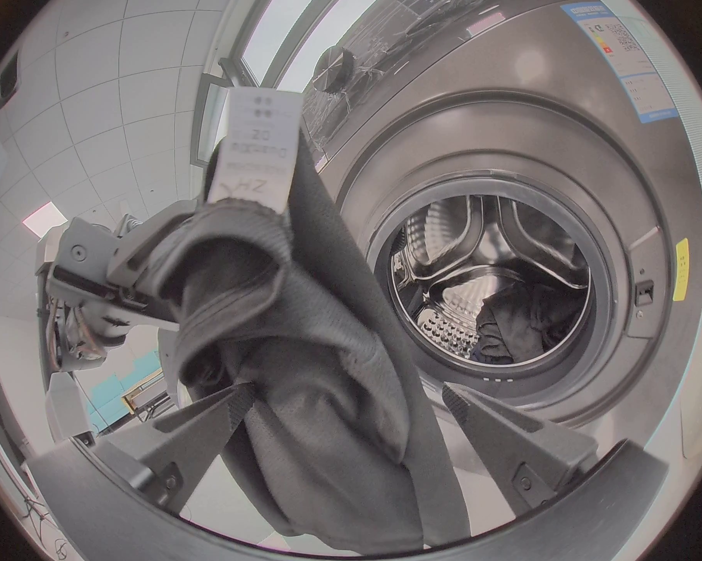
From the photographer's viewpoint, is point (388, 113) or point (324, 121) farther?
point (324, 121)

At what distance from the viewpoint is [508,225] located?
0.350 meters

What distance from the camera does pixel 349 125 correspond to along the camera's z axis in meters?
0.196

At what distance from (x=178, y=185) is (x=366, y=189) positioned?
13.167 feet

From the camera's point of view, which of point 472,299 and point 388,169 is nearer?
point 388,169

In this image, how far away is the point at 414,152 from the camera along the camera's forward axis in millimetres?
180

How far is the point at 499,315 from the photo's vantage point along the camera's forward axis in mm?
310

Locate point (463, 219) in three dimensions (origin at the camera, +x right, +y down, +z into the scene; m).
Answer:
(0.261, -0.142, 0.420)

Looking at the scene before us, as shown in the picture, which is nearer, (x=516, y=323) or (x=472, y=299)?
(x=516, y=323)

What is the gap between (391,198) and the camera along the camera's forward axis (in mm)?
224

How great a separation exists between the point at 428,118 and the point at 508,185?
94 mm

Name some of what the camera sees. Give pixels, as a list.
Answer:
- panelled ceiling (86, 104)

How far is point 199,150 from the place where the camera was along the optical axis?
1.956 metres

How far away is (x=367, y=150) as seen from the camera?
0.204 meters

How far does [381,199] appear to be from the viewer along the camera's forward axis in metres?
0.233

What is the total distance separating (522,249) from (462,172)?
0.327 meters

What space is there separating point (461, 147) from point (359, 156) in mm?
114

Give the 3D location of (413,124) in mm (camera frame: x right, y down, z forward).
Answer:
(62, -152, 162)
